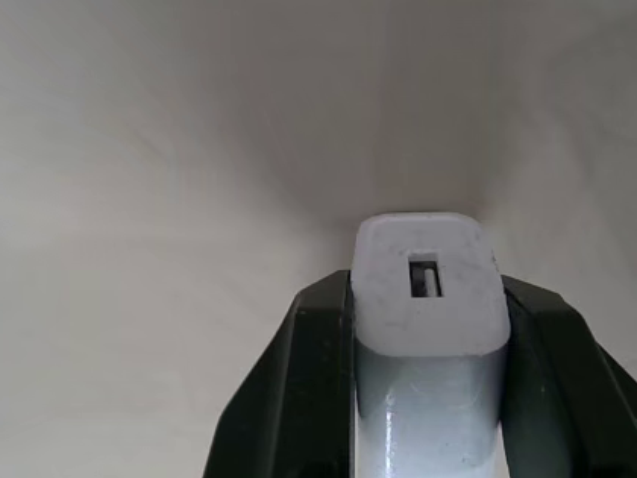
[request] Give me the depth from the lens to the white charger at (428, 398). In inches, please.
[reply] 3.2
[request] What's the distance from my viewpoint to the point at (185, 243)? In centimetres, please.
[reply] 11.0
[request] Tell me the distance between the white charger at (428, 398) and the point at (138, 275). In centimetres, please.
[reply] 6.0
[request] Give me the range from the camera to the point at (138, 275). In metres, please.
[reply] 0.114
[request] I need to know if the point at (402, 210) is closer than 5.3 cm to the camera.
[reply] No
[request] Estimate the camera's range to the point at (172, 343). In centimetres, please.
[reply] 12.1
